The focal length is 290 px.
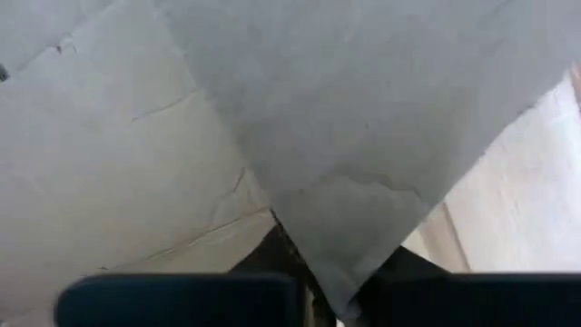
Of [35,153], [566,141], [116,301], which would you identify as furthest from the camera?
[35,153]

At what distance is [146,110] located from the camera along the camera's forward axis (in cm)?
16.0

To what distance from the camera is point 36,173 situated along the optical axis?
0.569ft

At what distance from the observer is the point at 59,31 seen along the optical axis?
154mm

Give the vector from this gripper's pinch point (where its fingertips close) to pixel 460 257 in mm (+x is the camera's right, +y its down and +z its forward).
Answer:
(82, 31, 50)

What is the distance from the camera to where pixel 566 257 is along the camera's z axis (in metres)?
0.153

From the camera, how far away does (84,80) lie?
0.520 ft

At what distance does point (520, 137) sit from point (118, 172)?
215 millimetres

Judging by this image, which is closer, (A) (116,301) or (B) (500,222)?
(A) (116,301)

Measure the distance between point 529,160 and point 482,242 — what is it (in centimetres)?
4.8

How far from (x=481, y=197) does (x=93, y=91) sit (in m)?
0.214

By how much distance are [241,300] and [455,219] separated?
15.2 centimetres

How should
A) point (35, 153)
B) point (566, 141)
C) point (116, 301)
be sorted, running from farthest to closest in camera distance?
point (35, 153) → point (566, 141) → point (116, 301)

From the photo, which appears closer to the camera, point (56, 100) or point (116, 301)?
point (116, 301)

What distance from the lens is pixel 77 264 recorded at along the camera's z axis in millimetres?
187

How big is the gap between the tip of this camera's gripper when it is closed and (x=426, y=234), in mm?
81

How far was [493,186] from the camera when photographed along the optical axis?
14.8cm

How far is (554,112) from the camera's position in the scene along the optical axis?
0.136 meters

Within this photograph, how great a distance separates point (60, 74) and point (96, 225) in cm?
9.0

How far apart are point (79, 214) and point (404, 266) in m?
0.194

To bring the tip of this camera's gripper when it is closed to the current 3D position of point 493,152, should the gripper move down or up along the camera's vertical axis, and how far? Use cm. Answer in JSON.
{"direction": "up", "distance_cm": 2.6}

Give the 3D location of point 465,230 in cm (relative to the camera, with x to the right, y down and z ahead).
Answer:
(9.2, 3.4, 15.6)

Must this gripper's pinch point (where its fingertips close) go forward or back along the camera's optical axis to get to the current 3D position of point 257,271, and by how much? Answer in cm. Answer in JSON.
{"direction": "back", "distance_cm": 5.1}

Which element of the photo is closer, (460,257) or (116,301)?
(116,301)

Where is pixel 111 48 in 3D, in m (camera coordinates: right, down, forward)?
(-0.096, -0.062, 0.153)

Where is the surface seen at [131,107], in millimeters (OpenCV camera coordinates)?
(-89, -32, 160)

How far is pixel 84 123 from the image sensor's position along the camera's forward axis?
0.164 m
